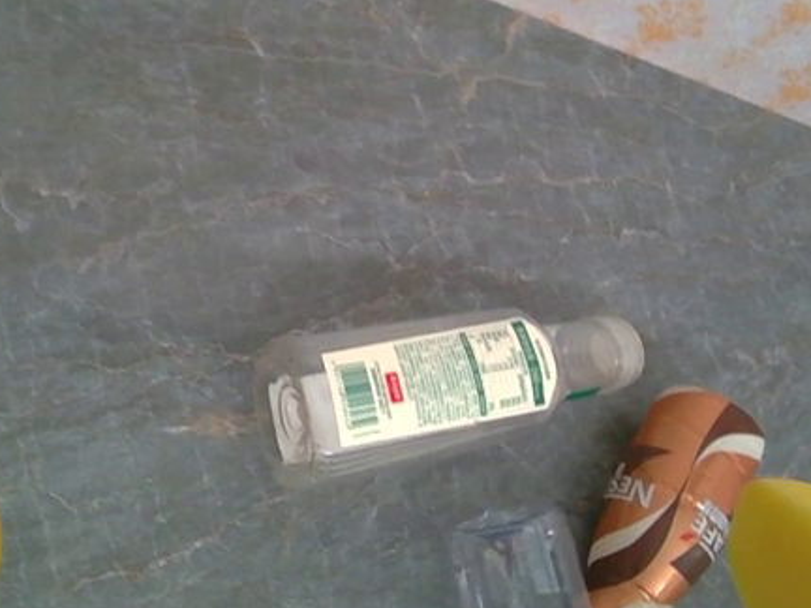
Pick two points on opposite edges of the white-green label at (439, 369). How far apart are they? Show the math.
True size: about 4.1 cm
Opposite edges: (433, 333), (451, 429)
Size in pixels = sqrt((451 - 433)^2 + (429 - 333)^2) = 98 px
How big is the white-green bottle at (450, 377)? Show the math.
True size: about 20.0 cm
Opposite edges: (262, 416), (639, 338)
Size in pixels = sqrt((639 - 262)^2 + (416 - 338)^2) = 385 px
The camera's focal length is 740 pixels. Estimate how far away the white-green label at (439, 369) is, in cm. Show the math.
Depth = focal length * true size / size in pixels = 740 * 4.1 / 98 = 31.0 cm
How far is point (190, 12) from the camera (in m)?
0.404
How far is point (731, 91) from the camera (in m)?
0.585
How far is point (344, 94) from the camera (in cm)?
42.7
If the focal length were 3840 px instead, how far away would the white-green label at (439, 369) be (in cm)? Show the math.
Depth = focal length * true size / size in pixels = 3840 * 4.1 / 98 = 160.7 cm
